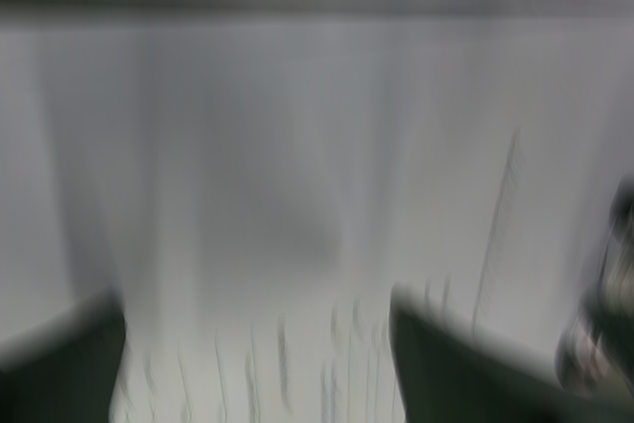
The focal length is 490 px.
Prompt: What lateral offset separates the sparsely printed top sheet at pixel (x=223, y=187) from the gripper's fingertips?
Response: left 1.0 cm

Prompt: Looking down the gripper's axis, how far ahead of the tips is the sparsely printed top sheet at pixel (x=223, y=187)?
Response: around 2.4 cm

